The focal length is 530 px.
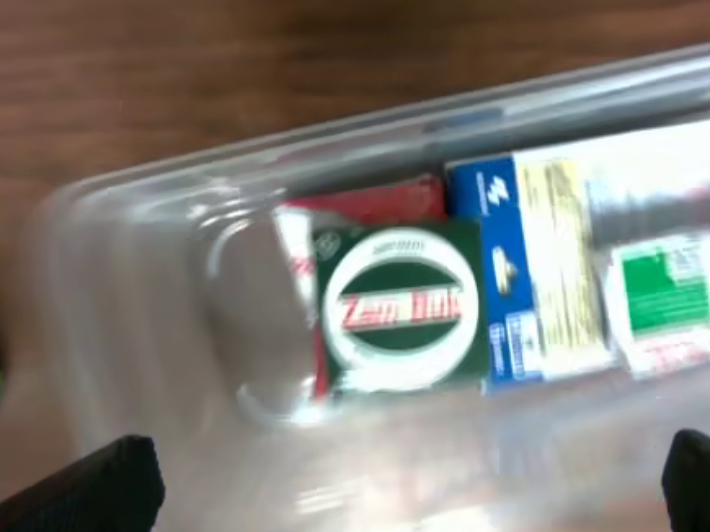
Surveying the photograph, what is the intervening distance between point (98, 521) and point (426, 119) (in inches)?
8.49

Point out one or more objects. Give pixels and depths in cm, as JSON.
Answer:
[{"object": "boxes", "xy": [656, 258], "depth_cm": 20.1}, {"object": "container", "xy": [118, 224], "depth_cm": 25.9}]

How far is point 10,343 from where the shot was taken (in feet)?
0.864

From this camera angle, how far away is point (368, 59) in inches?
9.91

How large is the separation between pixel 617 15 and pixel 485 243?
136 millimetres

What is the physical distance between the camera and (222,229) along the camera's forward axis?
25.8cm

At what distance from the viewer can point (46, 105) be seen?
256mm

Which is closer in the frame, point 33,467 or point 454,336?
point 454,336

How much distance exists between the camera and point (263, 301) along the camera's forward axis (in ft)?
0.854

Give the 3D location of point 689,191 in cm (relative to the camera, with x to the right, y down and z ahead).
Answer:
(14.9, -3.3, 22.4)

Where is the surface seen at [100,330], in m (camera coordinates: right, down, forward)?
(-0.121, 0.031, 0.262)

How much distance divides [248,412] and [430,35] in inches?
7.96

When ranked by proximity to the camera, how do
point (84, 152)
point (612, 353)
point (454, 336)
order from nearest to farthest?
1. point (454, 336)
2. point (612, 353)
3. point (84, 152)

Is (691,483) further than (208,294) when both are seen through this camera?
No

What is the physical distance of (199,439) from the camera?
0.873 feet

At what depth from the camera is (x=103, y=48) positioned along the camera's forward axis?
0.253 m

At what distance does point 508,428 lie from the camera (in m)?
0.264

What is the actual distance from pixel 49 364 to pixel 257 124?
5.97 inches
